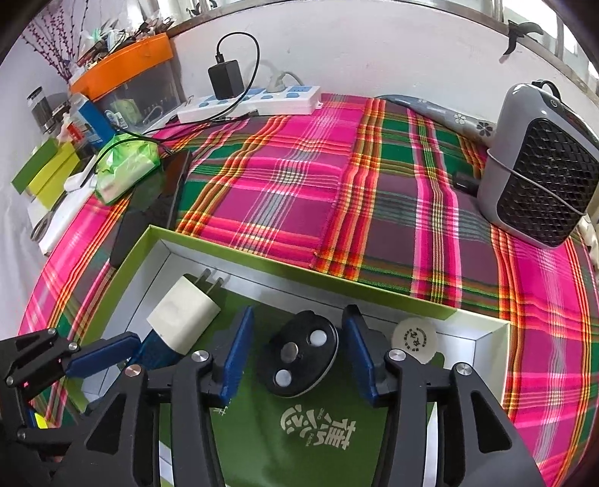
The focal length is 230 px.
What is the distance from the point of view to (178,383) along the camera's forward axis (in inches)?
2.29

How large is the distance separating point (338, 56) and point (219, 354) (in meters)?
0.44

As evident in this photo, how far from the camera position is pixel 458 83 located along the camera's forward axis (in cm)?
25.0

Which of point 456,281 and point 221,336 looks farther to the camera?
point 456,281

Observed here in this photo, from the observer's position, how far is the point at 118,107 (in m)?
0.33

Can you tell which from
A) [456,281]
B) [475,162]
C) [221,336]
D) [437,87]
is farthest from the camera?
[437,87]

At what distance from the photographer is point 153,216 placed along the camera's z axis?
0.19 meters

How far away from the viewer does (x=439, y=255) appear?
14.9cm

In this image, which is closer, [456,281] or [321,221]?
[456,281]

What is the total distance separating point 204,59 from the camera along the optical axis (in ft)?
1.22

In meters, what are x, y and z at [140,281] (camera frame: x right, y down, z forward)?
(-0.120, 0.028, 0.146)

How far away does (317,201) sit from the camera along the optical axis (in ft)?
0.62

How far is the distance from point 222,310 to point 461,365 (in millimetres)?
134

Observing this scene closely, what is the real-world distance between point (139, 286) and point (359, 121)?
0.31 metres

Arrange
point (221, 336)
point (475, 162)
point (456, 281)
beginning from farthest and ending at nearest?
point (475, 162)
point (456, 281)
point (221, 336)

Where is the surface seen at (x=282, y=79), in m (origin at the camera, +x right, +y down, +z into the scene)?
(-0.027, -0.285, 0.334)

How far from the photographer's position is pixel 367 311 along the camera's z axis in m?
0.12

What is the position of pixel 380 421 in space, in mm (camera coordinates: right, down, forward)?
(43, 93, 91)

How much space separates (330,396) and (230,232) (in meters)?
0.14

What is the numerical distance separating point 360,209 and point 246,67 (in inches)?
16.34

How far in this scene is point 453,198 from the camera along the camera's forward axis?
0.559 ft

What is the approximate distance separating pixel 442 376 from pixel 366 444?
6.1 centimetres
